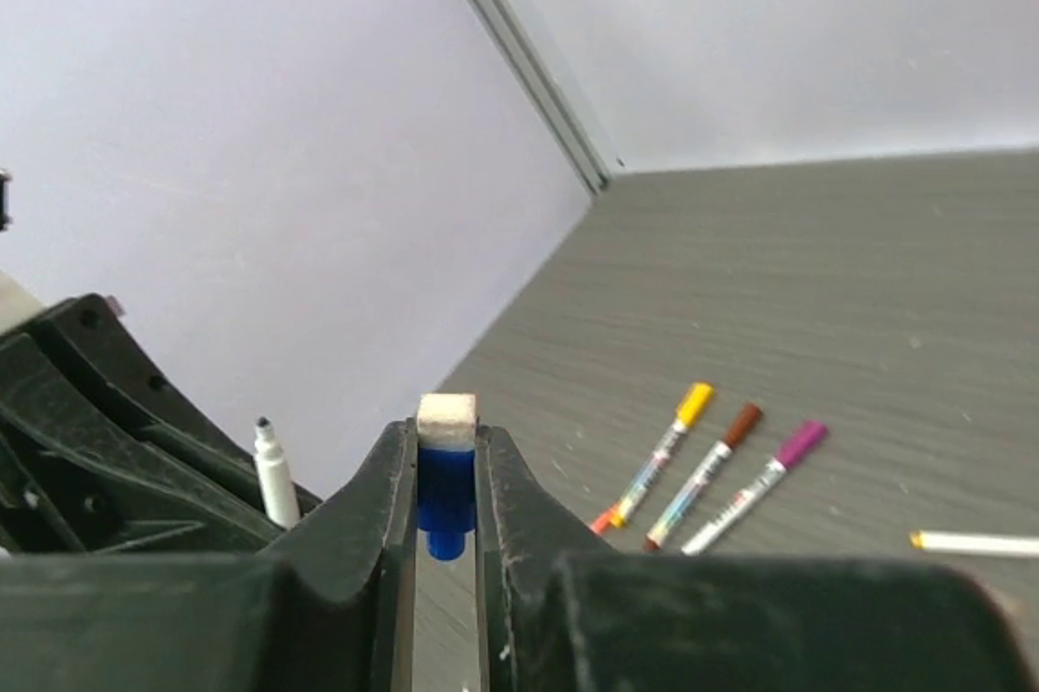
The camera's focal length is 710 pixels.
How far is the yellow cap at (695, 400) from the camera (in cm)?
58.7
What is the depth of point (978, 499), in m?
0.407
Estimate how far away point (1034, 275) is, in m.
0.484
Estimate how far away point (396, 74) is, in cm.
82.0
